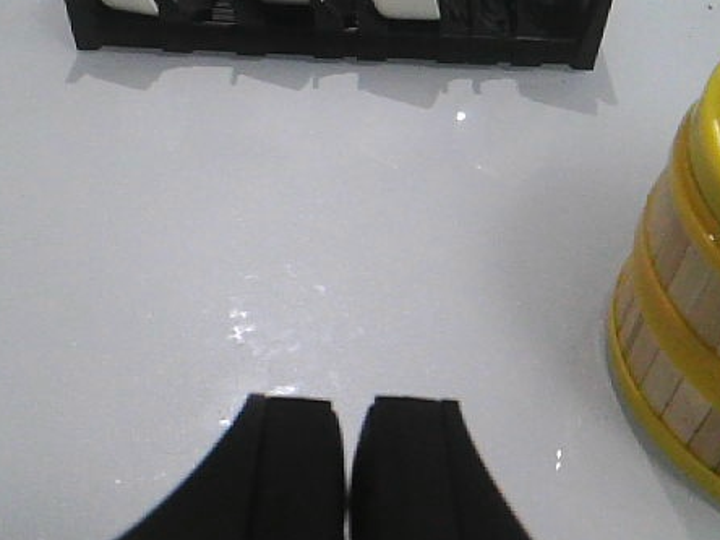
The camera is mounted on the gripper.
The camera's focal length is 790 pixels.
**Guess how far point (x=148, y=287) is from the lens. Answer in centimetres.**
Estimated at 46.1cm.

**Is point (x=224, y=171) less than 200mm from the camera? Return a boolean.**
false

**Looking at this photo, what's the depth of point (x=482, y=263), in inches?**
18.9in.

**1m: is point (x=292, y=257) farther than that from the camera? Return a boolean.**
false

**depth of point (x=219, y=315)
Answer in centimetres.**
Depth: 44.8cm.

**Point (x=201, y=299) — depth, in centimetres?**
Depth: 45.6cm.

